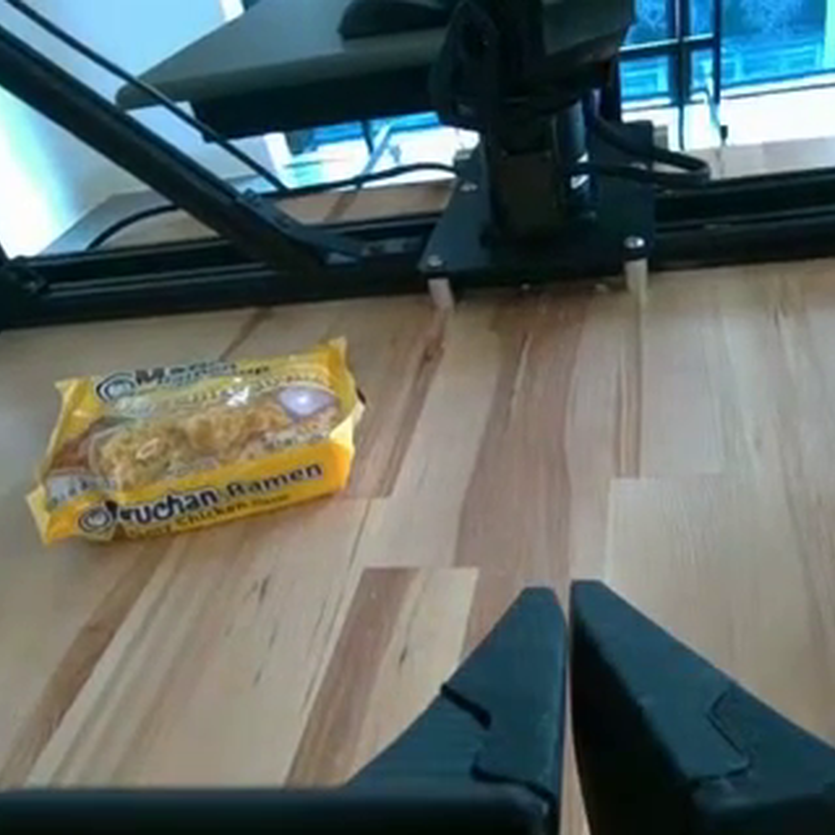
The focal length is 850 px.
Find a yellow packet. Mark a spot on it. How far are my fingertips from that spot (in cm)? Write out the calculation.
Where the fingertips would meet: pixel (568, 613), depth: about 10.9 cm
Yellow packet: pixel (199, 444), depth: about 34.4 cm
Ahead = object depth - fingertip depth = 34.4 - 10.9 = 23.5 cm
Right of the fingertips: about -12.8 cm
Down from the fingertips: about -2.9 cm
Straight-line distance = sqrt(ahead^2 + right^2 + down^2) = sqrt(23.5^2 + (-12.8)^2 + (-2.9)^2) = 26.9 cm
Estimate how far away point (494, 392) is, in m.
0.394
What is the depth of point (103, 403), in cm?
39.0
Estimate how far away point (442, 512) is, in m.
0.332
